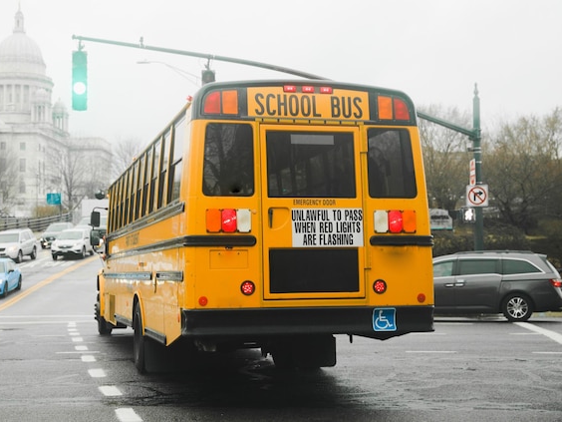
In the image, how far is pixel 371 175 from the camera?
9.22 m

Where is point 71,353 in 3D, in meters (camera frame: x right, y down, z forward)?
(-3.35, 2.28, 14.61)

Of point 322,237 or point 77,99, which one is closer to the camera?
point 322,237

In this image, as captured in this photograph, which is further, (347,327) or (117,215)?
(117,215)

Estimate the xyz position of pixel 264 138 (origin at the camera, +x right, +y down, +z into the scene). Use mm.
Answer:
(-163, -721, 9055)

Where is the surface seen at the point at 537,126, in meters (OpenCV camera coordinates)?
(18.55, -6.12, 65.98)

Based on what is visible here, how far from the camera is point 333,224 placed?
354 inches

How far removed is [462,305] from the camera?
21.9 meters

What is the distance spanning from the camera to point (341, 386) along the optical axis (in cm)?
1025

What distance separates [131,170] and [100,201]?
50.3 metres

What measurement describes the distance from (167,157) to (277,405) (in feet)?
10.2

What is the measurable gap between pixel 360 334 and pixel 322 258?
0.86 meters

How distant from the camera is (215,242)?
865 centimetres

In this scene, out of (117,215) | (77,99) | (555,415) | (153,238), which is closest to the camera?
(555,415)

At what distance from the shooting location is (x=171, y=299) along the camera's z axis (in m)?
9.38

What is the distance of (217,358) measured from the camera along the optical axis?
44.6 ft

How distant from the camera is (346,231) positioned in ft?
29.5

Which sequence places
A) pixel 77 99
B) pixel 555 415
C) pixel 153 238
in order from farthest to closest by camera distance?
pixel 77 99, pixel 153 238, pixel 555 415

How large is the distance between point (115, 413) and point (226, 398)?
141 centimetres

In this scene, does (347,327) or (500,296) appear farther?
(500,296)

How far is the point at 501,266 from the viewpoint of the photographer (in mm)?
21758

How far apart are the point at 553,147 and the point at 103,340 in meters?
52.9

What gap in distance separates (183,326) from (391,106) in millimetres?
3106
